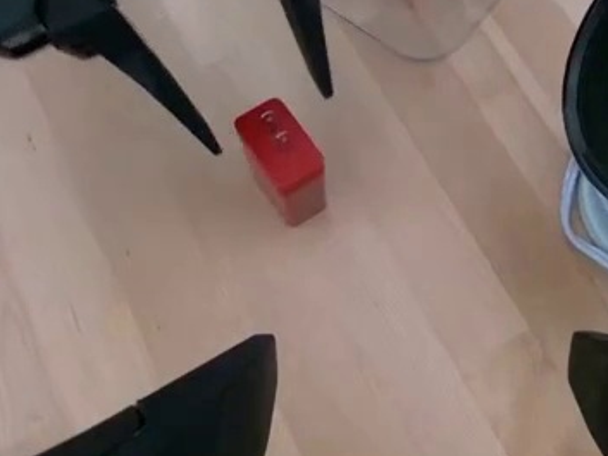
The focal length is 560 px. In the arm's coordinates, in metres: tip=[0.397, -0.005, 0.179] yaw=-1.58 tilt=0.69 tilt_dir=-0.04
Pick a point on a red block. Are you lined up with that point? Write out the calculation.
Red block: at (283, 154)
Where the gripper would land if it went straight down: (391, 420)
Gap right in the picture ≈ -0.055 m
Gap up in the picture ≈ 0.122 m
Picture right, in the arm's axes = (cos(yaw), sin(yaw)) = (cos(-1.58), sin(-1.58)) = (-0.009, -1.000)
Picture up, in the arm's axes = (-sin(yaw), cos(yaw)) = (1.000, -0.009)
Move = gap right · picture right + gap up · picture up = -0.055 · (-0.009, -1.000) + 0.122 · (1.000, -0.009) = (0.122, 0.054) m
Goal = tip + move = (0.397, -0.005) + (0.122, 0.054) = (0.519, 0.049) m
Distance to move = √(0.122² + 0.054²) = 0.133 m
Lined up (within 0.02 m)? 0.133 ≥ 0.02, so no
